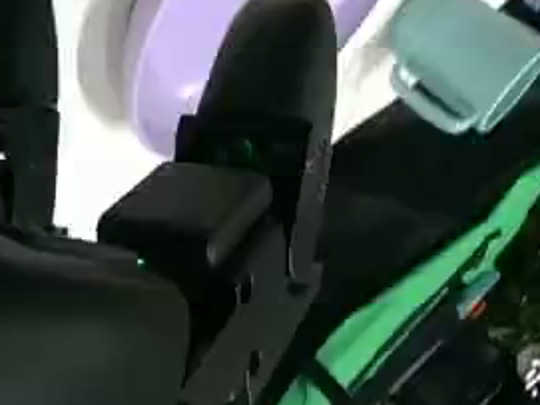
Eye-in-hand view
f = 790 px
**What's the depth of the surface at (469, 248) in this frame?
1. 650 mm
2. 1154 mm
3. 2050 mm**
2

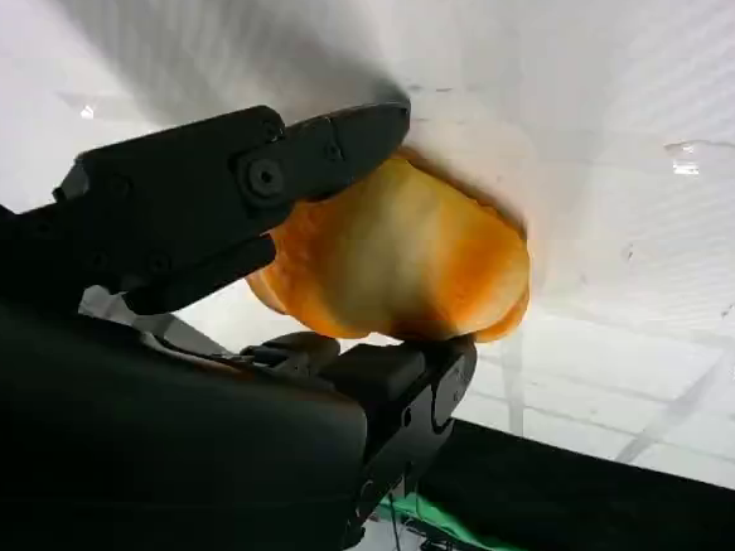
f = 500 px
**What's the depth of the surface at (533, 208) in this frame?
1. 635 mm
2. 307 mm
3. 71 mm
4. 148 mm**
4

